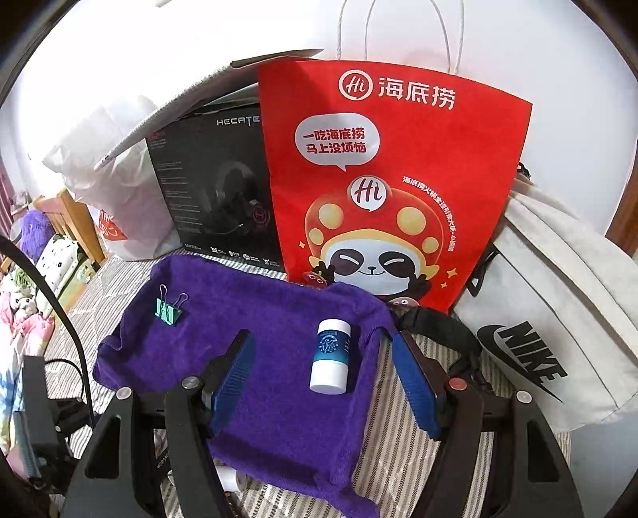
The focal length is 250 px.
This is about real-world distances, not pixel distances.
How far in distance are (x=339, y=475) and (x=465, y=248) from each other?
239 mm

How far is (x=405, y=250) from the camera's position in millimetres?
237

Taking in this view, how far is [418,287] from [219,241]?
0.946 ft

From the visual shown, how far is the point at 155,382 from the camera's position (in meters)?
0.23

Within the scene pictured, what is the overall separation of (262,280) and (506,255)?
0.918ft

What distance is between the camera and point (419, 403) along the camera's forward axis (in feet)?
0.24

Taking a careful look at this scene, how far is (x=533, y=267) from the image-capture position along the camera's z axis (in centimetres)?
16.8

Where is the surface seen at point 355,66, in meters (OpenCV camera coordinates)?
(0.024, -0.154, 0.136)

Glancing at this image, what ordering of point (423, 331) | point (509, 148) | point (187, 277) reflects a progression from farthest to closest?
1. point (187, 277)
2. point (423, 331)
3. point (509, 148)

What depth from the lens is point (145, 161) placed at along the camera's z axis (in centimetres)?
29.5

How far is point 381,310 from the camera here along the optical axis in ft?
0.84

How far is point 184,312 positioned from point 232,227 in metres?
0.14

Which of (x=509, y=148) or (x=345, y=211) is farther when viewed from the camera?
(x=345, y=211)

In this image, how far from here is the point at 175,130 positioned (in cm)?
22.5

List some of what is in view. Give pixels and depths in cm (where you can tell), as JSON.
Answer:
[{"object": "red paper bag", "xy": [382, 190], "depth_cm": 20.6}, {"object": "blue-and-white bottle", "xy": [331, 356], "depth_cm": 22.8}, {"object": "black headset box", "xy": [219, 190], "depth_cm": 27.8}, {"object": "white Nike bag", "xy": [559, 319]}, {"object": "teal binder clip", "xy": [167, 310], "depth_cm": 28.3}]

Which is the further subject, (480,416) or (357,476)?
(357,476)

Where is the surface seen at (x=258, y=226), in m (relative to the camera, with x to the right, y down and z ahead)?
(-0.084, -0.057, 0.304)

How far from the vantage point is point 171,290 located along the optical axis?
1.056 ft
